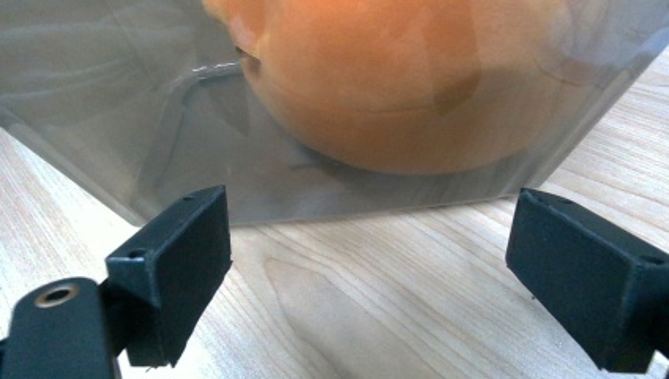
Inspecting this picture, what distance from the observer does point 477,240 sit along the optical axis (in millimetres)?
138

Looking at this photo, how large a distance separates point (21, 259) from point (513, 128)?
7.94 inches

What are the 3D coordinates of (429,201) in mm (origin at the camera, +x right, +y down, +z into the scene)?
(41, 5, 145)

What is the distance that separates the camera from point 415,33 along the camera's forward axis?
0.083 metres

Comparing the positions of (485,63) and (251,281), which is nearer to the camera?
(485,63)

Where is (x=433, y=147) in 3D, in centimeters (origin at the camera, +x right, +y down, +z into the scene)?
(3.3, -1.4, 11.3)

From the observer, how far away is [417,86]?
9.3 centimetres

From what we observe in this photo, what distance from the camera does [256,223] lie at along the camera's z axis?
14.7 cm

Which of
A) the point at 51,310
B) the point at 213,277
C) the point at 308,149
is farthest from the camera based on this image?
the point at 308,149

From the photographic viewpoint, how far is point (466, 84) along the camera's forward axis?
93 mm

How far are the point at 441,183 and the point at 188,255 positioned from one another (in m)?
0.098

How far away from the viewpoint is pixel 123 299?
61 mm

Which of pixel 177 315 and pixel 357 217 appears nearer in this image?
pixel 177 315

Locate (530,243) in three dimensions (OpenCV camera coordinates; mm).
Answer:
(45, 12, 78)

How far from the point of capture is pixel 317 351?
4.59 inches

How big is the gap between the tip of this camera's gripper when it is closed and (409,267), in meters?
0.038

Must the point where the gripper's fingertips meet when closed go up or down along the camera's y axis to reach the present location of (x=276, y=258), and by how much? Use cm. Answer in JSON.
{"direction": "down", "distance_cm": 2.1}

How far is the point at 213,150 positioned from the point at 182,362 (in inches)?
2.95

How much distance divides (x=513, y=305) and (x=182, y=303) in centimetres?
11.0

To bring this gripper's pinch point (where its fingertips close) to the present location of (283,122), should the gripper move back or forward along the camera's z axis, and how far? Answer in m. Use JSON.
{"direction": "back", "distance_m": 0.018}

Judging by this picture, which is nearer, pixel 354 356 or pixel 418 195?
pixel 354 356

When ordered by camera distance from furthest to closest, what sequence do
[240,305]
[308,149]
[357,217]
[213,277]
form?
1. [357,217]
2. [240,305]
3. [308,149]
4. [213,277]

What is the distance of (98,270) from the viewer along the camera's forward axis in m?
0.141

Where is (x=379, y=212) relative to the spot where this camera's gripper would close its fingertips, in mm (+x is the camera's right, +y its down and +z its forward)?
(11, 4, 37)

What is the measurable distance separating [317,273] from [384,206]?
4.0 centimetres

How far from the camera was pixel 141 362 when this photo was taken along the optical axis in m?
0.065

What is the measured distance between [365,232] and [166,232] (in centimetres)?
9.0
